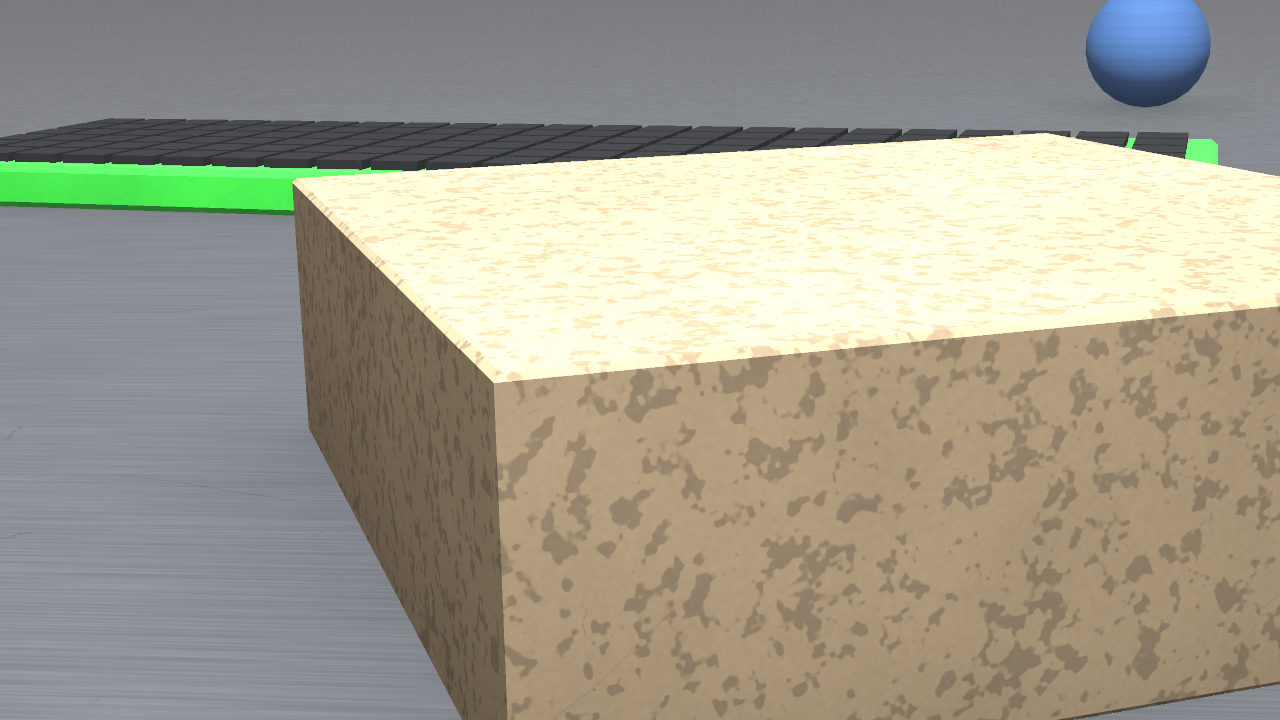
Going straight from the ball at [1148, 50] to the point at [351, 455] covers 62.7 centimetres.
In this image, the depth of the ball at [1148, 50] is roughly 79.9 centimetres.
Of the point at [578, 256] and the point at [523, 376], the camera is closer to the point at [523, 376].
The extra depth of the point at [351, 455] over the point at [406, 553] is 4.0 centimetres.
